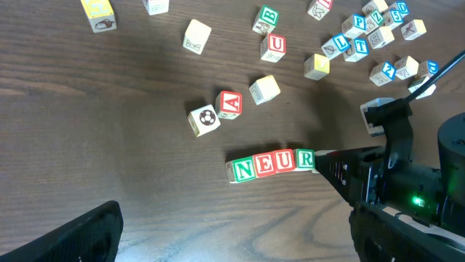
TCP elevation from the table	22.2 centimetres
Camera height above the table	31.7 centimetres
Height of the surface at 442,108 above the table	0.0 centimetres
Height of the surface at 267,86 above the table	3.1 centimetres
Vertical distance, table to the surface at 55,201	0.0 centimetres
